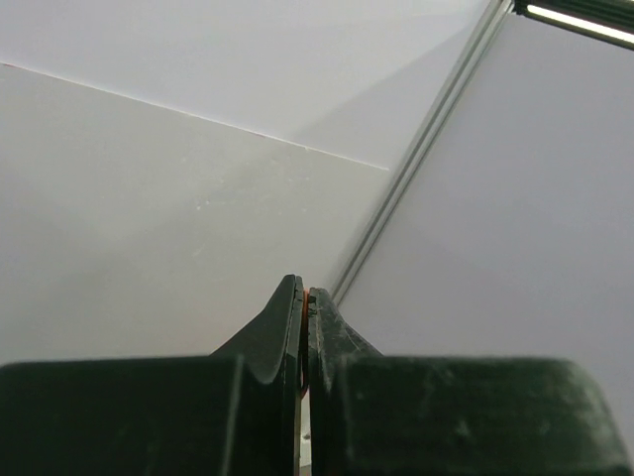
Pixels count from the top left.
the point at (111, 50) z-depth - 41.0 centimeters
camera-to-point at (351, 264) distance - 98.0 centimeters
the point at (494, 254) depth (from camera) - 80.4 centimeters
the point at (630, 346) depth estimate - 67.3 centimeters
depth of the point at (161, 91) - 46.7 centimeters
